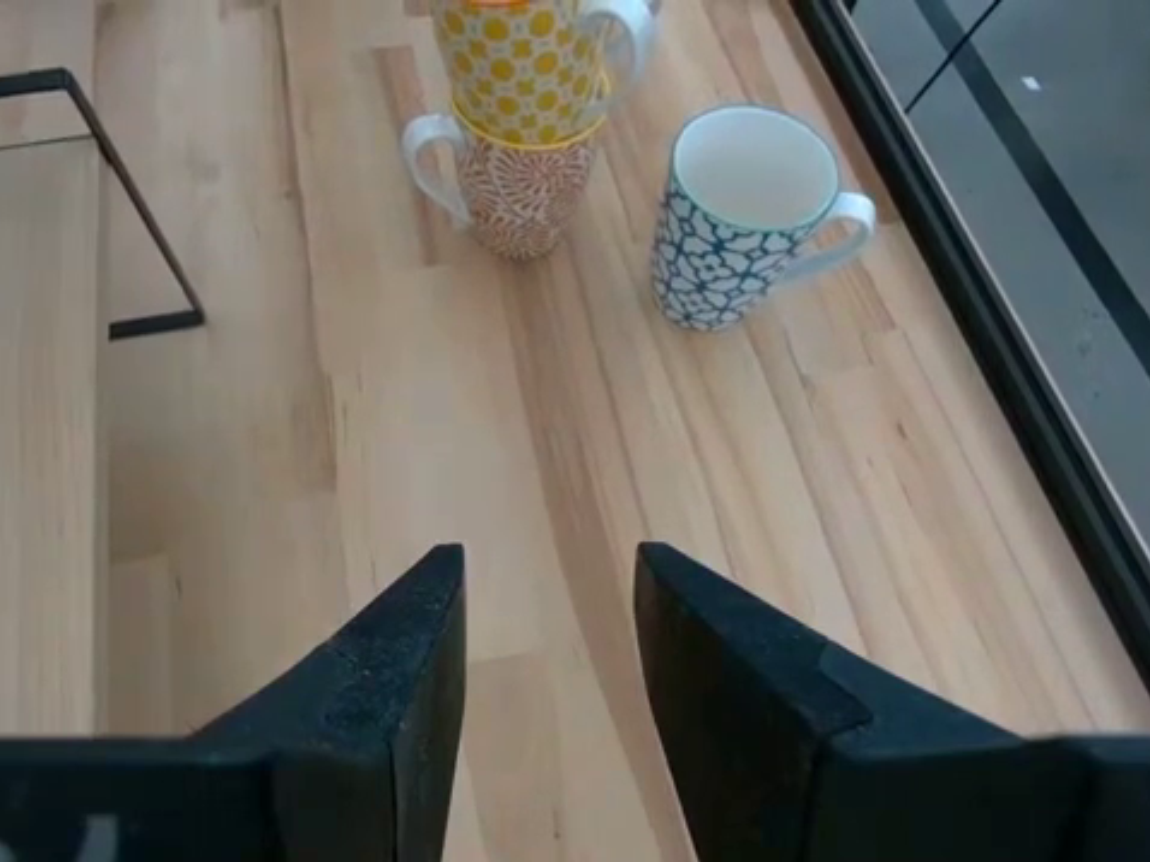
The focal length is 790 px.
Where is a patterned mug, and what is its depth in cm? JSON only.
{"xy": [749, 201], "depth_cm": 41.4}
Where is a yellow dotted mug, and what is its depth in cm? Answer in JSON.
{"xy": [525, 49], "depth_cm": 35.0}
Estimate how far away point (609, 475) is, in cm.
44.1
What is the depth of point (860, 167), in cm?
54.0
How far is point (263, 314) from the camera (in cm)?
48.0
